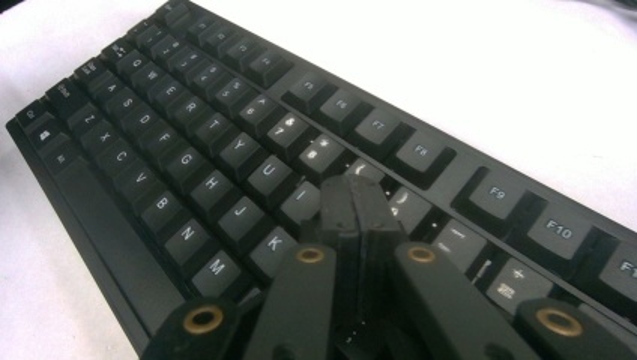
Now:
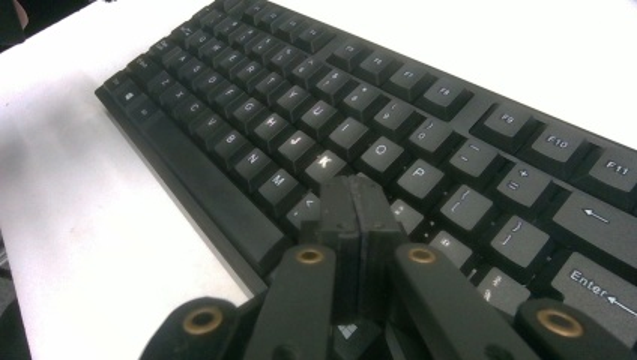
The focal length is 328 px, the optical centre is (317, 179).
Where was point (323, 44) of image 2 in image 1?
[278, 77]
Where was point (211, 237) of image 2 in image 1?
[133, 340]
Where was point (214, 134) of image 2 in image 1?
[143, 195]
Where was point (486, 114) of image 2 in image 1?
[471, 183]
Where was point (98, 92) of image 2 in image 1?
[9, 126]
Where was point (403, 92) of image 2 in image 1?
[371, 148]
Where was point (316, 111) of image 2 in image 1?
[266, 170]
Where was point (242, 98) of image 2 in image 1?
[179, 146]
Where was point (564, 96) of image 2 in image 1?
[557, 147]
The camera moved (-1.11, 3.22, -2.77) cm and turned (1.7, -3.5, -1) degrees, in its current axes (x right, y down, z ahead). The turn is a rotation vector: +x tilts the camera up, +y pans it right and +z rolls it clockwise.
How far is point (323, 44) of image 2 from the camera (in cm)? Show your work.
Match in image 1: (278, 77)
Lens distortion: small
Without the rotation = (278, 77) rotated by (-1.7, 3.5, 1) degrees = (300, 88)
Disparity in y = 88 - 44 = 44 px
Pixels from centre = 88 - 179 = -91 px
Depth = (focal length · move down - pixels from centre · move ahead) / disparity = (328 · 3.22 - (-91) · (-2.77)) / 44 = (1056.16 - 252.07) / 44 = 804.09 / 44 = 18.3 cm
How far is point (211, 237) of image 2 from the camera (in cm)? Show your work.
Match in image 1: (133, 340)
Lens distortion: small
Without the rotation = (133, 340) rotated by (-1.7, 3.5, 1) degrees = (153, 344)
Disparity in y = 344 - 237 = 107 px
Pixels from centre = 344 - 179 = 165 px
Depth = (focal length · move down - pixels from centre · move ahead) / disparity = (328 · 3.22 - 165 · (-2.77)) / 107 = (1056.16 - (-457.05)) / 107 = 1513.21 / 107 = 14.1 cm
